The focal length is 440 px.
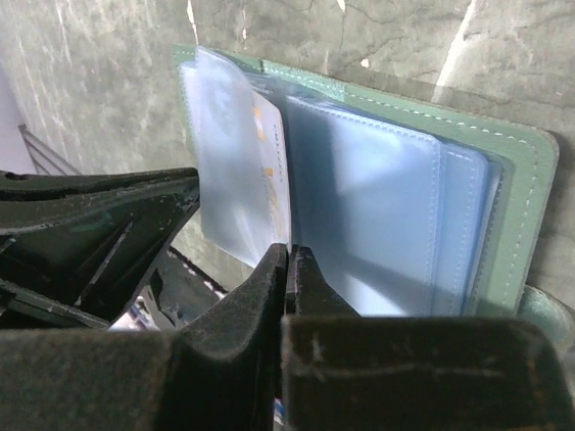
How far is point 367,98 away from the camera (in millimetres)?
123

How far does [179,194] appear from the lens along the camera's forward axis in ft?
0.699

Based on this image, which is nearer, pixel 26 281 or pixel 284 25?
pixel 284 25

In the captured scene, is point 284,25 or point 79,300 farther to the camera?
point 79,300

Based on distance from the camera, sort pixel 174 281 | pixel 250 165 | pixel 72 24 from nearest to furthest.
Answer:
1. pixel 250 165
2. pixel 72 24
3. pixel 174 281

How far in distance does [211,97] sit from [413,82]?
0.094 metres

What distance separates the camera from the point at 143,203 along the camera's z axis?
203mm

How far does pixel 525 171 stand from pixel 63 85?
0.381 meters

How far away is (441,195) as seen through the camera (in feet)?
0.369

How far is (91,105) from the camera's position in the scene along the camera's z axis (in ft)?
1.104

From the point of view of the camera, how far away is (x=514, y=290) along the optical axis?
4.29 inches

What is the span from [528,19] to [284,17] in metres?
0.077

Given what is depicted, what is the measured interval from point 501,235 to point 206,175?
0.444ft

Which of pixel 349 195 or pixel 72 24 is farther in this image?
pixel 72 24

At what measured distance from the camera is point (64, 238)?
0.619 ft

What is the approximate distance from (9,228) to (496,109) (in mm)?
164

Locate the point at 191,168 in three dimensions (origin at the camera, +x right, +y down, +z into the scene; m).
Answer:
(-0.051, -0.026, 0.240)

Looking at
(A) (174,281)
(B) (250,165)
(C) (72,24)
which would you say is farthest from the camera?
(A) (174,281)

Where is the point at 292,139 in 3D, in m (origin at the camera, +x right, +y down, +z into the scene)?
(0.002, -0.026, 0.150)

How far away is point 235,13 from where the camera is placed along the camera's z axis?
0.157 m

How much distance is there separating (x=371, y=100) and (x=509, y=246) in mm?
53

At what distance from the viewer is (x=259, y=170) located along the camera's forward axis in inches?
6.60

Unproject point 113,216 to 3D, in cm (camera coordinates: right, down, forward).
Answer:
(-7.6, 0.0, 19.7)
